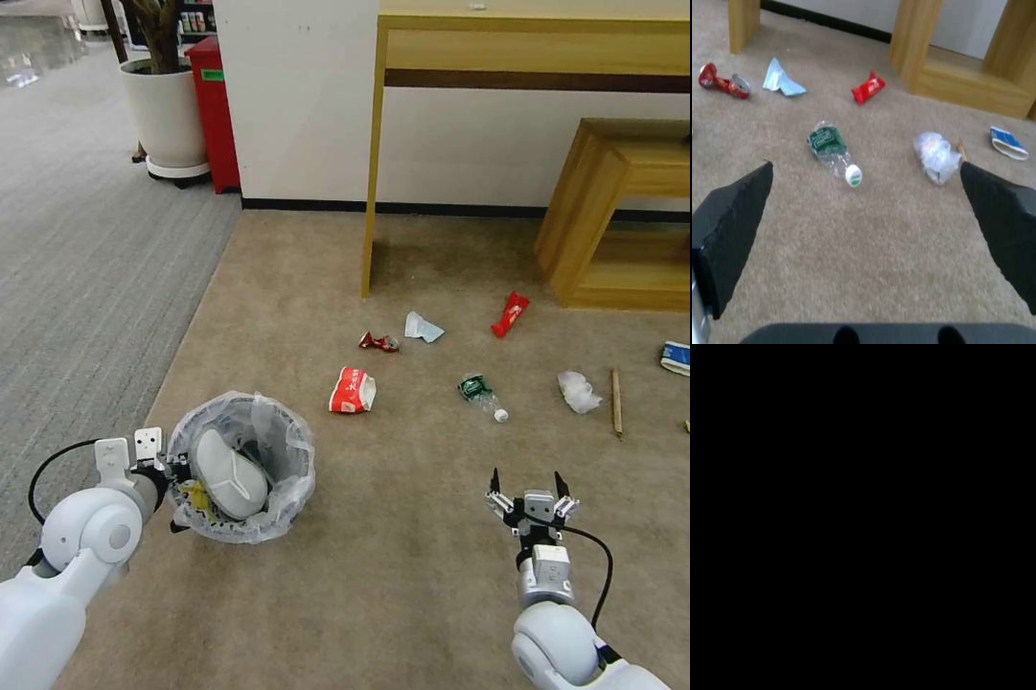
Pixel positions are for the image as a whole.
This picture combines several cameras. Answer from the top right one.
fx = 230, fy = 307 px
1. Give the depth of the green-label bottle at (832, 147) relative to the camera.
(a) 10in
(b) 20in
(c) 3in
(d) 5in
(b)
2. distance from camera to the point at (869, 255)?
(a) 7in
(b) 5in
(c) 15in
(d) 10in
(c)
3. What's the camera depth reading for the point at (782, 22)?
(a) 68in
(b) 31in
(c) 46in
(c)
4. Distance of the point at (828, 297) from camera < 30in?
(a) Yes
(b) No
(a)
